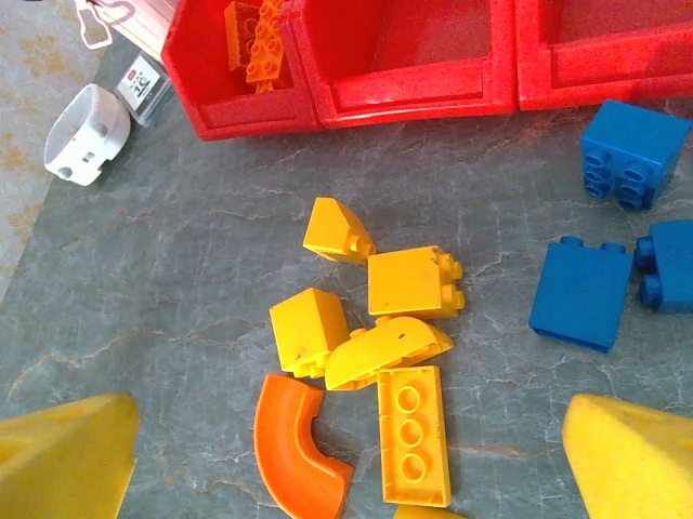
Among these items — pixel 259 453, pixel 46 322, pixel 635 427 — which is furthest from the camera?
pixel 46 322

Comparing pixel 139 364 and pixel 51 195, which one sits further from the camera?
pixel 51 195

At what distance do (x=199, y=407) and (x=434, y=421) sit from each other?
175mm

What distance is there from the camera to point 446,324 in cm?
22.9

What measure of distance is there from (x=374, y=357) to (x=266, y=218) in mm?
151

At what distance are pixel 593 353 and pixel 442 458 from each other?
0.086m

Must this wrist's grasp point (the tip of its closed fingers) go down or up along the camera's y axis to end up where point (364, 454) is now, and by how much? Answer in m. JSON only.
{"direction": "down", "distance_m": 0.074}

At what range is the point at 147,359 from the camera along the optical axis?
33.9 centimetres

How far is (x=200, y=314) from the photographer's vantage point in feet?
1.058

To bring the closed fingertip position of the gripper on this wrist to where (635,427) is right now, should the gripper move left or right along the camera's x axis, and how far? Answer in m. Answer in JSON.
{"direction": "right", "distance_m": 0.050}

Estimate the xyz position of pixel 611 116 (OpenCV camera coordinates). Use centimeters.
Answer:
(10.6, -5.7, 17.0)

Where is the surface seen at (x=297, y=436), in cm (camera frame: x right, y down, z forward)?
(-3.0, 10.0, 23.4)

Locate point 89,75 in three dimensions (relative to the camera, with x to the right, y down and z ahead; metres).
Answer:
(-0.373, -0.258, 0.597)

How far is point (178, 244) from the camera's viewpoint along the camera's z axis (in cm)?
35.9

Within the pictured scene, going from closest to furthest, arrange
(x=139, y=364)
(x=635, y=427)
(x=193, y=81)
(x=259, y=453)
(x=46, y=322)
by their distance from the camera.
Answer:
(x=635, y=427) < (x=259, y=453) < (x=193, y=81) < (x=139, y=364) < (x=46, y=322)

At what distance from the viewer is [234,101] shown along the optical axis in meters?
0.299

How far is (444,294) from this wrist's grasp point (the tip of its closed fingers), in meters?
0.122

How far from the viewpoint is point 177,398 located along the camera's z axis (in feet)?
1.022

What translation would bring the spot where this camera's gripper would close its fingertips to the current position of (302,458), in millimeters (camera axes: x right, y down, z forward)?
(-27, 77, 139)

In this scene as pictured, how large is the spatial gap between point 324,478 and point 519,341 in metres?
0.126

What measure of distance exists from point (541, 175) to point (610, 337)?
0.097 m

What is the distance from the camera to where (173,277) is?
1.148ft

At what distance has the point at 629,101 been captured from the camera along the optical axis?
0.191m

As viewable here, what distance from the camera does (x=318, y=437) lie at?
24.7cm

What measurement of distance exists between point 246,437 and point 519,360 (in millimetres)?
177

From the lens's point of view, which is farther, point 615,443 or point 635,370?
point 635,370

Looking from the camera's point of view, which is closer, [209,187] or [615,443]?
[615,443]
